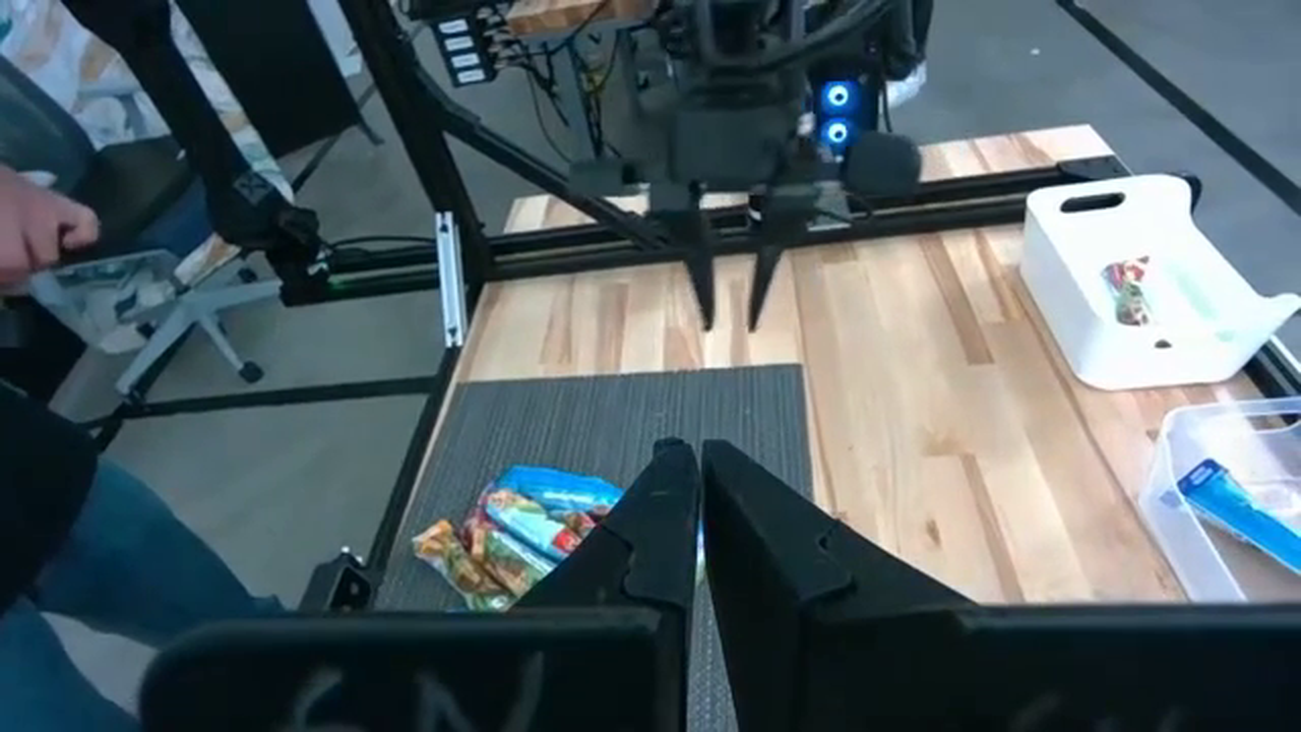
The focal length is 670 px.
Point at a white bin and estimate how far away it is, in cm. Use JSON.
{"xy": [1104, 222], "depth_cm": 63.2}
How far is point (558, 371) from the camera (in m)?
0.693
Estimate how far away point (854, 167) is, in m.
0.322
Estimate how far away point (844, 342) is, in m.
0.648
